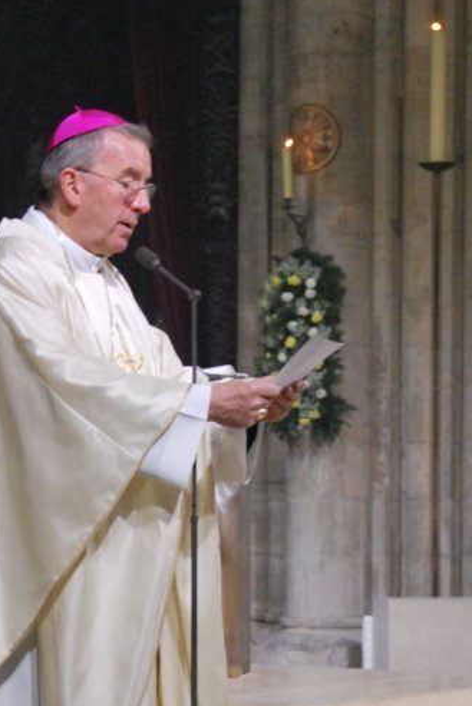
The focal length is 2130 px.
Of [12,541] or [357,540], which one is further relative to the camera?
[357,540]

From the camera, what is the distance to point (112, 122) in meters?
4.03

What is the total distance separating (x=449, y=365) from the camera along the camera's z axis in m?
11.9

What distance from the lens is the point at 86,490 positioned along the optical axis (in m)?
3.72

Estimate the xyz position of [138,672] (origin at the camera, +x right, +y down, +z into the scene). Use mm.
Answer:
(-173, 566, 3757)

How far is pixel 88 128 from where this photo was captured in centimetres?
403

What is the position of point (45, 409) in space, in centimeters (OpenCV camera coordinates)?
(-34, 10, 378)

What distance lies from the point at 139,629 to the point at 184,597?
25 centimetres

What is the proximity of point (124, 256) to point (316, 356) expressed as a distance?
29.5 ft

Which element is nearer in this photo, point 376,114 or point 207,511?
point 207,511

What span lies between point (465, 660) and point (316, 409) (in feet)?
5.70

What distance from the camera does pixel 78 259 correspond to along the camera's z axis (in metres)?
4.08

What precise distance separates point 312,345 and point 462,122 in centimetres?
874

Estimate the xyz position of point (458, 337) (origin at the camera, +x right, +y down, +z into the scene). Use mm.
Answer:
(1235, -82, 11926)

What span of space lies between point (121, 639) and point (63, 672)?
4.7 inches

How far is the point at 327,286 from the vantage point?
37.3 feet

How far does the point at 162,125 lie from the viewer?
1262 cm

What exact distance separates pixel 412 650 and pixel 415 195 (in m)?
2.88

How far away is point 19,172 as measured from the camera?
13.0 meters

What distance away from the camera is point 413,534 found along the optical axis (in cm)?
1179

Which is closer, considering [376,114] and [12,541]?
[12,541]
